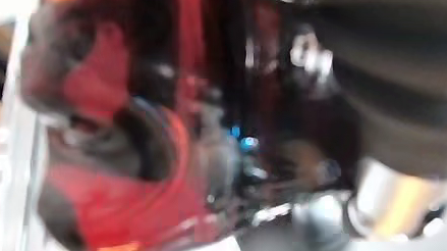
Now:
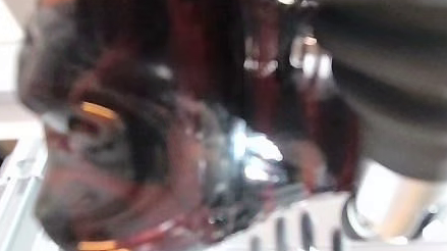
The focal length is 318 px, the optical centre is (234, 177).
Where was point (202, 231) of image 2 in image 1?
moved
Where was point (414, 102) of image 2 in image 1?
on the gripper
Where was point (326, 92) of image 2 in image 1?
on the gripper
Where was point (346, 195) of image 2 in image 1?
on the gripper
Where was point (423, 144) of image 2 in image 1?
on the gripper
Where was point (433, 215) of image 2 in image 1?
on the gripper
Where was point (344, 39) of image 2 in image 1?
on the gripper
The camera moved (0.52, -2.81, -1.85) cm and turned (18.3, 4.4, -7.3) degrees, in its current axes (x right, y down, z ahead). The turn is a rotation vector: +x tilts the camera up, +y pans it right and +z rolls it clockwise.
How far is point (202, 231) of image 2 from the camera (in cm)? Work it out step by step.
Same point in image 1: it moved, so can't triangulate
Estimated depth ≈ 9.4 cm
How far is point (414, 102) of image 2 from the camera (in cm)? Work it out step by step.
Same point in image 1: it moves with the camera, so can't triangulate
Estimated depth ≈ 6.1 cm
